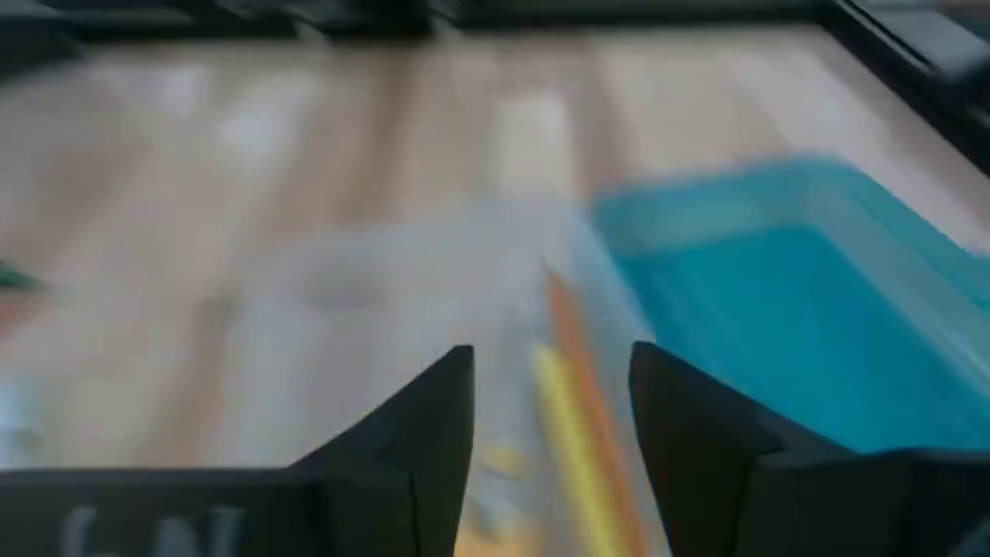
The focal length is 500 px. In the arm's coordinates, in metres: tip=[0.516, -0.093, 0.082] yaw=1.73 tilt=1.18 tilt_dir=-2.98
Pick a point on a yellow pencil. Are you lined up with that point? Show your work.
Yellow pencil: at (568, 441)
Where the gripper would land, going straight down: (538, 515)
Offset right in the image ~ 0.012 m
Offset up in the image ~ 0.025 m
Image right, in the arm's axes = (cos(yaw), sin(yaw)) = (cos(1.73), sin(1.73)) = (-0.159, 0.987)
Image up, in the arm's axes = (-sin(yaw), cos(yaw)) = (-0.987, -0.159)
Move = offset right * image right + offset up * image up = 0.012 * (-0.159, 0.987) + 0.025 * (-0.987, -0.159) = (-0.027, 0.008) m
Target = tip + move = (0.516, -0.093) + (-0.027, 0.008) = (0.489, -0.085) m
Length of the move = sqrt((-0.027)**2 + 0.008**2) = 0.028 m
Lined up (within 0.02 m)? 0.028 >= 0.02, so no
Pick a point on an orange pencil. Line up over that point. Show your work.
Orange pencil: at (562, 316)
Where the gripper would land, going straight down: (538, 515)
Offset right in the image ~ 0.016 m
Offset up in the image ~ 0.085 m
Image right, in the arm's axes = (cos(yaw), sin(yaw)) = (cos(1.73), sin(1.73)) = (-0.159, 0.987)
Image up, in the arm's axes = (-sin(yaw), cos(yaw)) = (-0.987, -0.159)
Move = offset right * image right + offset up * image up = 0.016 * (-0.159, 0.987) + 0.085 * (-0.987, -0.159) = (-0.086, 0.002) m
Target = tip + move = (0.516, -0.093) + (-0.086, 0.002) = (0.430, -0.091) m
Length of the move = sqrt((-0.086)**2 + 0.002**2) = 0.086 m
Already lined up (within 0.02 m)? 0.086 >= 0.02, so no
